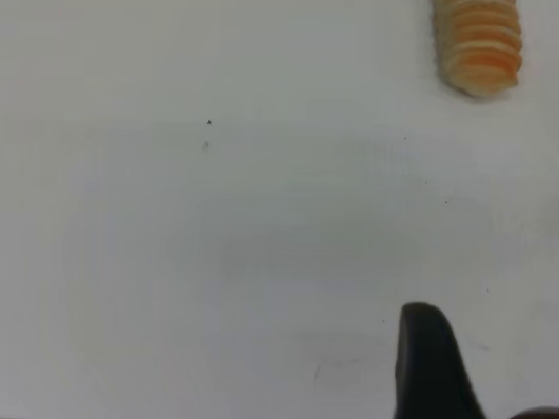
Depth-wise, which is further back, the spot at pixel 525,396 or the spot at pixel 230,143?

the spot at pixel 230,143

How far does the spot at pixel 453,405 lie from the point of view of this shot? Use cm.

9 cm

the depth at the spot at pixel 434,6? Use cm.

55 cm

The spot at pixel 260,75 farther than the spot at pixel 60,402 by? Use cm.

11 cm

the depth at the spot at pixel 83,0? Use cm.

57 cm

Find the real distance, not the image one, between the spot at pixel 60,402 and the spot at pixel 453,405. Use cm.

39 cm

